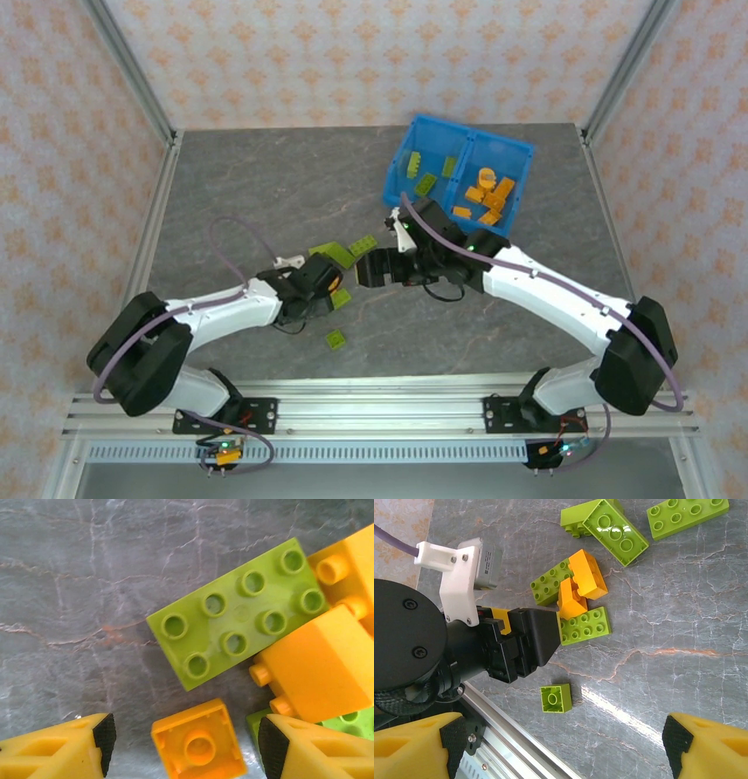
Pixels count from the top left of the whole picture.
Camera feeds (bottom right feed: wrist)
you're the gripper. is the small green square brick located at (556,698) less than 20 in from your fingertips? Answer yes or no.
Yes.
